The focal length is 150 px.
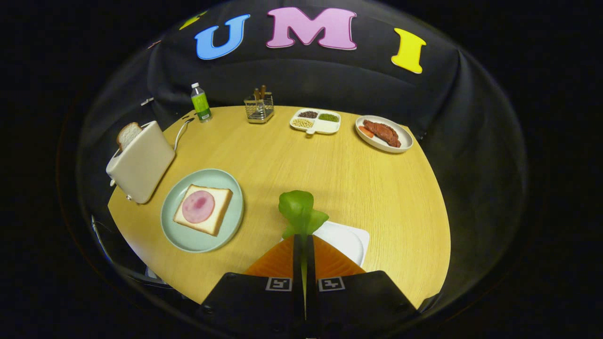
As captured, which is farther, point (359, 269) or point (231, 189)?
point (231, 189)

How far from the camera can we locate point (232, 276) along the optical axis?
6.2 centimetres

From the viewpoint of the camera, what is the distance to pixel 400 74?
16.61 inches

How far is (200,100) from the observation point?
44.8 centimetres

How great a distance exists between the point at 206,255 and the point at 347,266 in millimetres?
248

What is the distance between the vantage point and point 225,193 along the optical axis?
10.41 inches

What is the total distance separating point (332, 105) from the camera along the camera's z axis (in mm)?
625

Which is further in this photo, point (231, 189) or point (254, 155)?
point (254, 155)

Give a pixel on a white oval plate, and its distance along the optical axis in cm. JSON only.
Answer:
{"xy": [403, 135], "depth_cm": 44.7}

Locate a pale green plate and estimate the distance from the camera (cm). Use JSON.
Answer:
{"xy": [188, 235], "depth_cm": 20.4}

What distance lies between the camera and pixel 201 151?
0.394 meters

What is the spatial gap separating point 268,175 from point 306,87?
0.503m

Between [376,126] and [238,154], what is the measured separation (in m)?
0.434

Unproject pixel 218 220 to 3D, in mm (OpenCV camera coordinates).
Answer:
(-152, 89, 226)

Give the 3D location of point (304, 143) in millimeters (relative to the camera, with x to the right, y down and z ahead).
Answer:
(-6, -101, 418)

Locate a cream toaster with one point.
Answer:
(141,162)

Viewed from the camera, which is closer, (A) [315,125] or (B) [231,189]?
(B) [231,189]

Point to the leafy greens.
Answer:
[300, 214]

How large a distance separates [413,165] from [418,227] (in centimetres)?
22.1

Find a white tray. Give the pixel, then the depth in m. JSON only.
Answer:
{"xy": [346, 238], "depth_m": 0.221}

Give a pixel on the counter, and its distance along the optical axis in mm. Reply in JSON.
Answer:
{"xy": [330, 174], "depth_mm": 342}

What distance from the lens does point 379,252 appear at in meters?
0.212

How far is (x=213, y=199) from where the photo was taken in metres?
0.249
